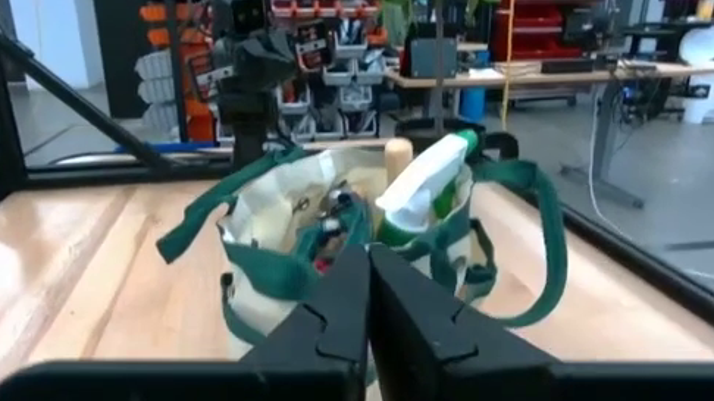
Q: Range to point (240, 63) in cm?
A: 54.1
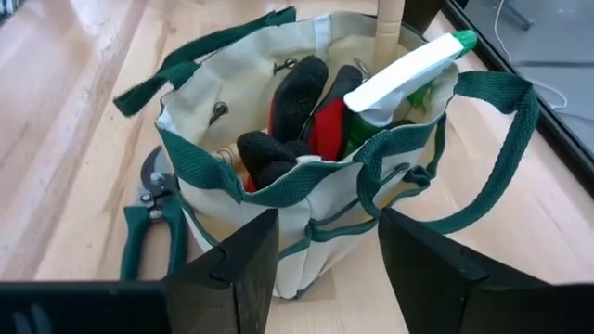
Q: Range to point (439, 91) in cm?
A: 18.1
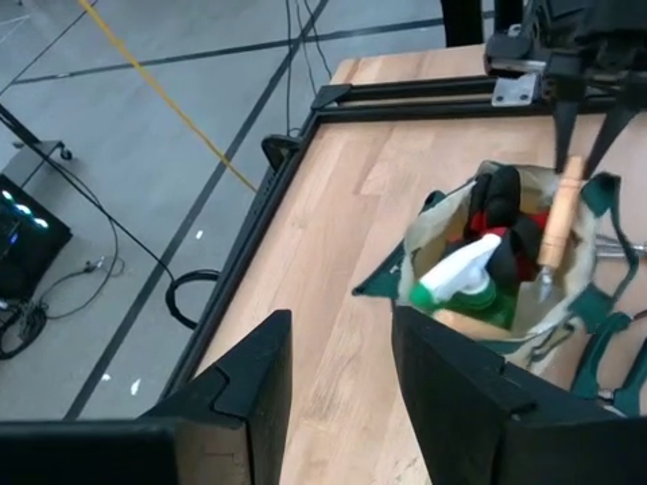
Q: Range to point (132, 381) in cm?
A: 160.2
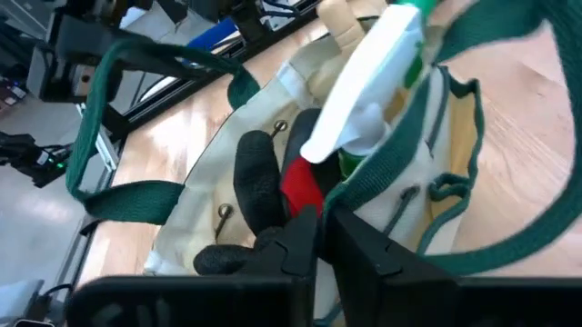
Q: Range to point (39, 219) in cm?
A: 268.1
